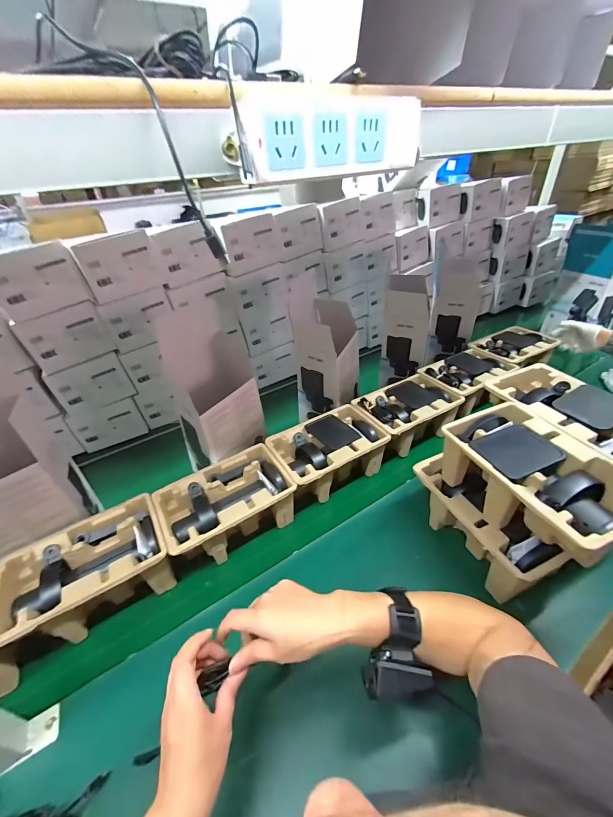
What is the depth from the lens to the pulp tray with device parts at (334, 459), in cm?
70.4
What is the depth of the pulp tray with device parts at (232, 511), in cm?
62.1
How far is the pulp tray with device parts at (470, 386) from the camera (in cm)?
87.8
